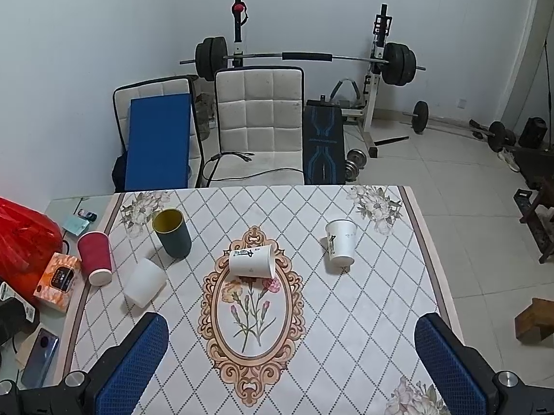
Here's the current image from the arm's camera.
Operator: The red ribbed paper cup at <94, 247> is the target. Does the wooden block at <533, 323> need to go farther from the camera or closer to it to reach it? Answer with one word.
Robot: Closer
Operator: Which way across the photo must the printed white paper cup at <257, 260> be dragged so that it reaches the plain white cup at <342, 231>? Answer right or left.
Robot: Right
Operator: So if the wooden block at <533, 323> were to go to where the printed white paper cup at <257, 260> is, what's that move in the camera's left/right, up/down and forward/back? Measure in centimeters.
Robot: 130.4 centimeters to the left, 42.6 centimeters up, 49.7 centimeters back
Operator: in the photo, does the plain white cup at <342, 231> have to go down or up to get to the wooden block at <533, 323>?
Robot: Down
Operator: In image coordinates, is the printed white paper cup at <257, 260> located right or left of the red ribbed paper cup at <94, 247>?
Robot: Right
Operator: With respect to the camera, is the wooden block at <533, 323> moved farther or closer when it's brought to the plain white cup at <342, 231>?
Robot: Closer
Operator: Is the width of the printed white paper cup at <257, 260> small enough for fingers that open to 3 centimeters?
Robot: Nope
